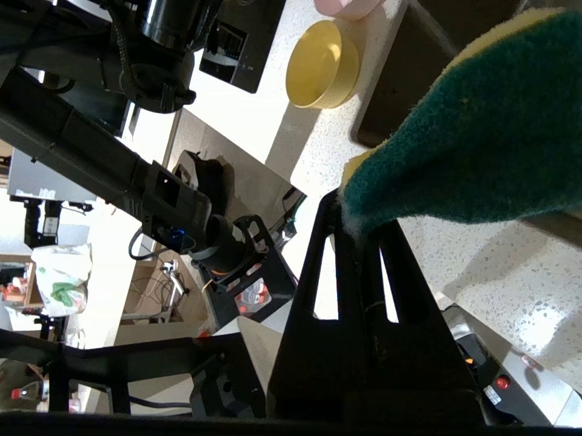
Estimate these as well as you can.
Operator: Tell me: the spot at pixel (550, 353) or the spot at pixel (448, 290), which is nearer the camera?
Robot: The spot at pixel (550, 353).
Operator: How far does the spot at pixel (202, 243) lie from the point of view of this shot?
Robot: About 62.5 centimetres.
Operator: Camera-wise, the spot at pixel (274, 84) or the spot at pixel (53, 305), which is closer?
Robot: The spot at pixel (274, 84).
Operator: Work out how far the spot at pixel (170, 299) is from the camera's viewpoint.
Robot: About 299.2 centimetres.
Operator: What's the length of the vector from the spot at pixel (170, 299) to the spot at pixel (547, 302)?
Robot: About 295.2 centimetres.
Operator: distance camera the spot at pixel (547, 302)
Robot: About 31.4 centimetres.
